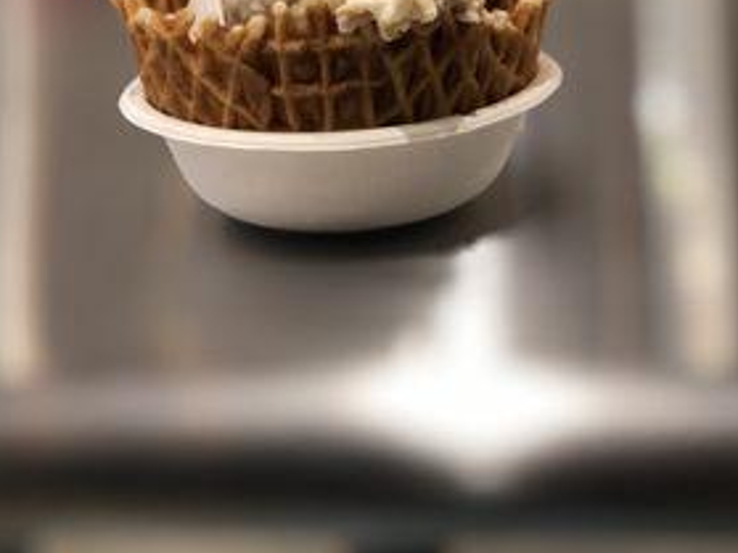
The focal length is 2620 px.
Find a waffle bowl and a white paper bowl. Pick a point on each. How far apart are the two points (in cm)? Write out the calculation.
Waffle bowl: at (337, 99), depth ~ 73.9 cm
White paper bowl: at (347, 162), depth ~ 73.6 cm
Gap across the image ~ 1.8 cm
Depth gap = 73.9 - 73.6 = 0.3 cm
Total distance = sqrt(gap across the image**2 + depth gap**2) = sqrt(1.8**2 + 0.3**2) = 1.8 cm
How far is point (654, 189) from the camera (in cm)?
78.9
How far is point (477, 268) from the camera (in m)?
0.730
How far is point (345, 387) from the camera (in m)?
0.667
